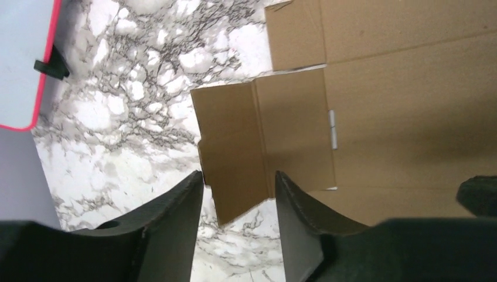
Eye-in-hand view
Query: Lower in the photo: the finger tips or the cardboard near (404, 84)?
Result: The finger tips
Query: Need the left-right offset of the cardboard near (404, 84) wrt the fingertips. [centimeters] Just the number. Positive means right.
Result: +10.7
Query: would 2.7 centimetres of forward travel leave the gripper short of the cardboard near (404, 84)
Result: Yes
